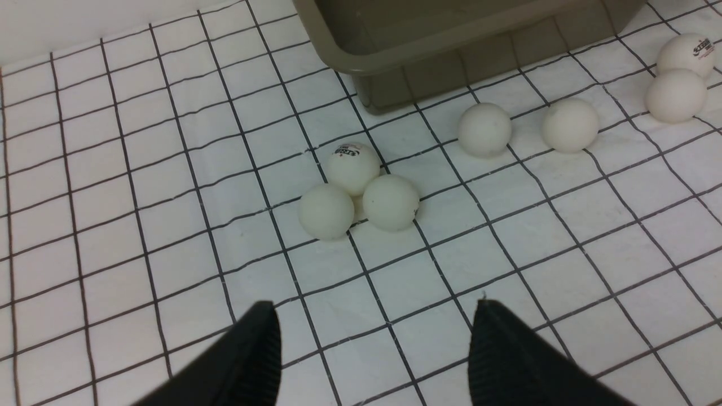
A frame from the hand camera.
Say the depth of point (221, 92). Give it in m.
Maybe 0.448 meters.

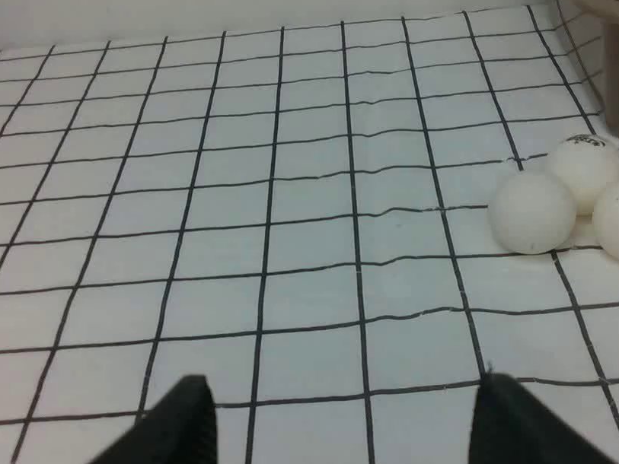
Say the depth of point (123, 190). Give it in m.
Maybe 0.409 meters.

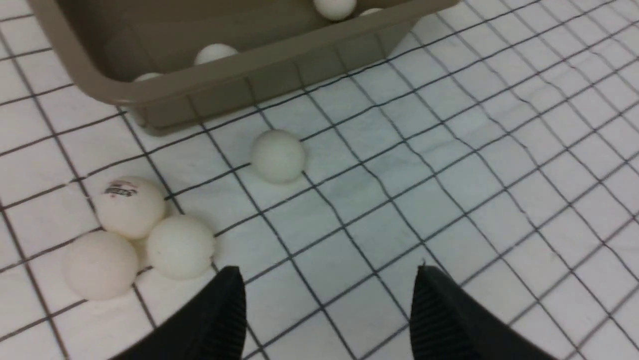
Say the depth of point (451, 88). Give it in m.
Maybe 0.425 meters.

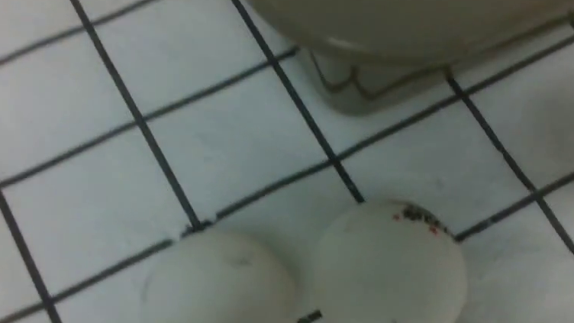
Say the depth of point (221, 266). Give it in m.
Maybe 0.185 meters.

